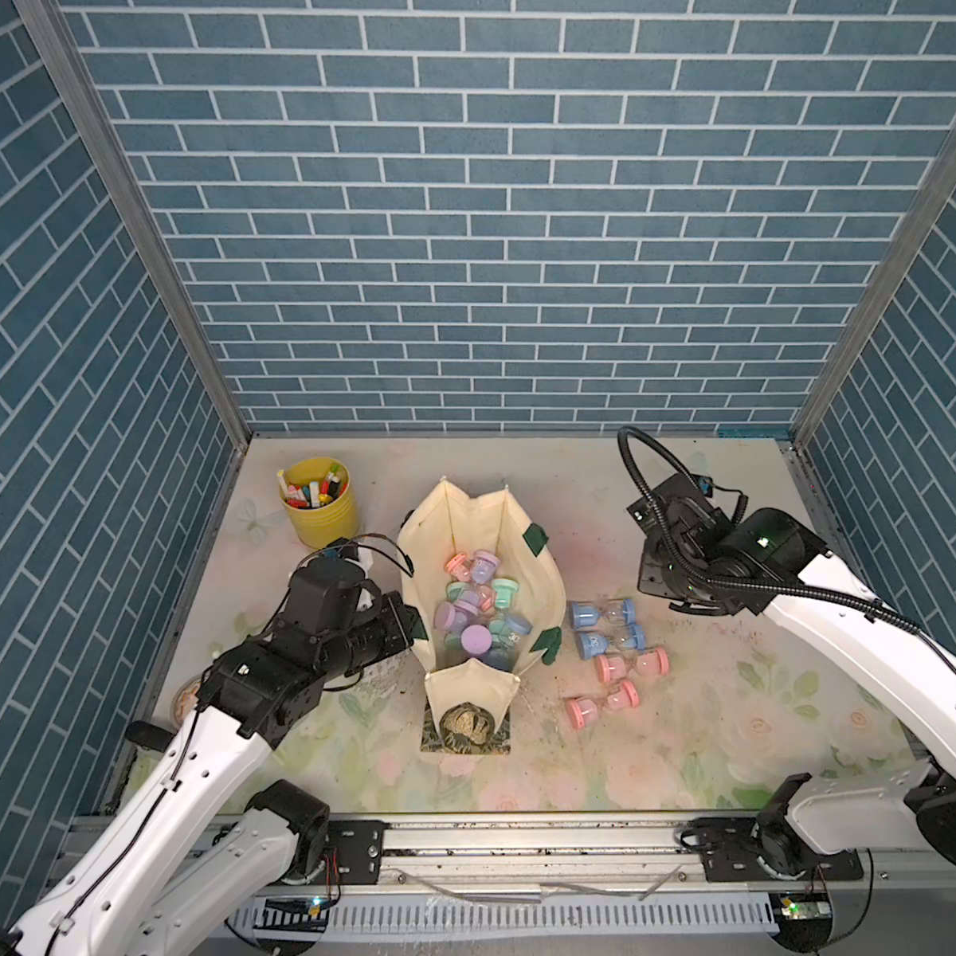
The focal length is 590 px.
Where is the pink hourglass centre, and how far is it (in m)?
(456, 565), 0.961 m
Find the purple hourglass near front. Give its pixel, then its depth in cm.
(447, 615), 87.4 cm
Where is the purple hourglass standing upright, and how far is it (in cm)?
(476, 639), 83.7 cm
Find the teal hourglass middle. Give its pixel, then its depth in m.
(505, 587), 0.918 m
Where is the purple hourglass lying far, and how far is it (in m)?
(487, 562), 0.946 m
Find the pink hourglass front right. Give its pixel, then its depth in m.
(652, 660), 0.895 m
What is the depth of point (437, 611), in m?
0.909
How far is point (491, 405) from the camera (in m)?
1.221
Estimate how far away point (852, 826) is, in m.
0.569
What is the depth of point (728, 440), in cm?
125.1
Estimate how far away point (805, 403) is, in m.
1.211
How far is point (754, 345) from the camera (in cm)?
110.6
